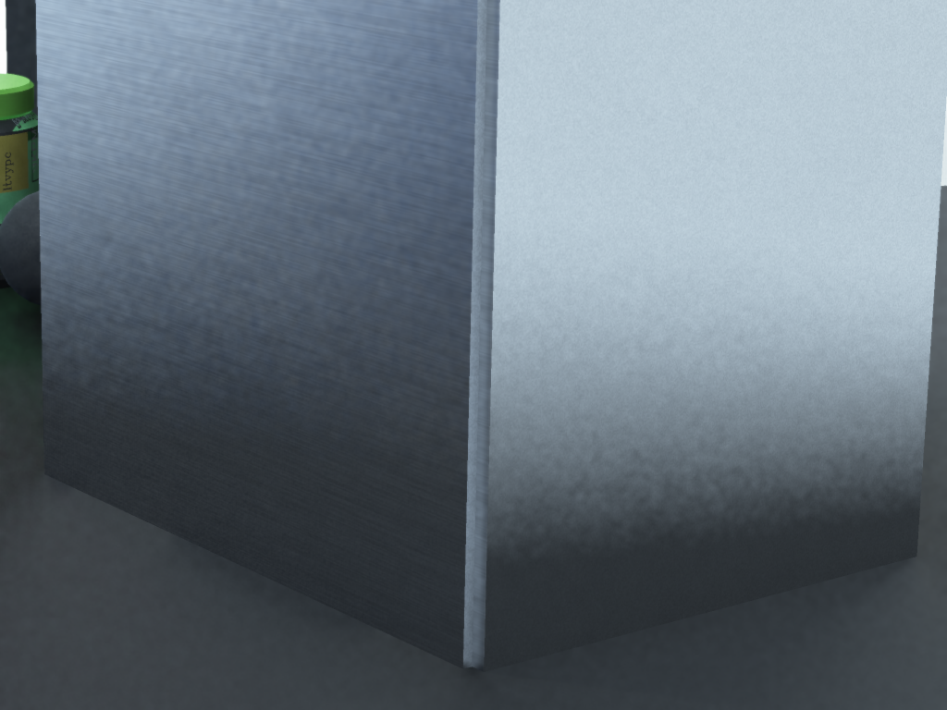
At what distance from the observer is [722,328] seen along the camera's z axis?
0.850 metres

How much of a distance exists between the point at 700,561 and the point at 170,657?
0.174 m

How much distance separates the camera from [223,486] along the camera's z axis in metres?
0.910

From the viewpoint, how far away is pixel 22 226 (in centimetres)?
124.6

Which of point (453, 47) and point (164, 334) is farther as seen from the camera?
point (164, 334)

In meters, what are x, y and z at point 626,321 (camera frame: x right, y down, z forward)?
(0.047, -0.010, 0.822)

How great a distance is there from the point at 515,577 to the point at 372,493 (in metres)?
0.058

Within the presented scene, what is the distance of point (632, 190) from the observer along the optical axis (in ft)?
2.666

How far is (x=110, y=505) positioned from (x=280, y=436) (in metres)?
0.119

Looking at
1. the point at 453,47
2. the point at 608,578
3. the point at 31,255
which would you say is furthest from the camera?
the point at 31,255

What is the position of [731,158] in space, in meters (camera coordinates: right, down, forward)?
(0.081, -0.062, 0.837)

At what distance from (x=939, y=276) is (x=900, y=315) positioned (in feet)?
1.623

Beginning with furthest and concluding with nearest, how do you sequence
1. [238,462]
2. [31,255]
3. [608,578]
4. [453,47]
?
[31,255] → [238,462] → [608,578] → [453,47]

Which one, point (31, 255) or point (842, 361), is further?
point (31, 255)

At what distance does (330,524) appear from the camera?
0.862m

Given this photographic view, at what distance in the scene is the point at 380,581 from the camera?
845 mm

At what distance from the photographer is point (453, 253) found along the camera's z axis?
792 mm

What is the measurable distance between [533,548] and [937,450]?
300mm

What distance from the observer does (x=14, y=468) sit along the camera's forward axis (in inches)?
39.93

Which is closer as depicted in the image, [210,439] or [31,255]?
[210,439]

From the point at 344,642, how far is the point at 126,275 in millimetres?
177

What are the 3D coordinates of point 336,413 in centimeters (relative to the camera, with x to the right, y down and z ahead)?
(-4.4, 1.9, 85.1)

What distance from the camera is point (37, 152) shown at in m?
1.314
